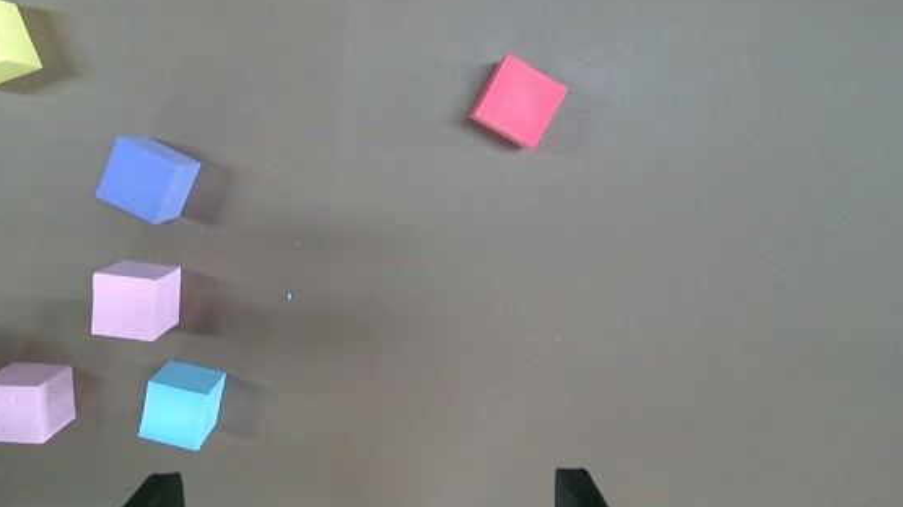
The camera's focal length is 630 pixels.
**Question:** Figure out whether the pink matte foam cube near (518,103) lies left or right of the hand.
**Answer:** right

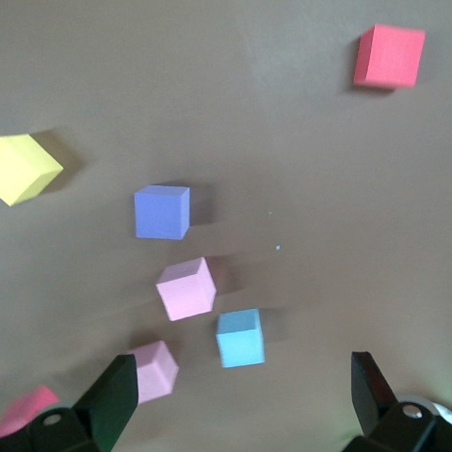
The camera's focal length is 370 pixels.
**Question:** Figure out whether the pink matte foam cube near (389,56) lies left or right of the hand.
**Answer:** right

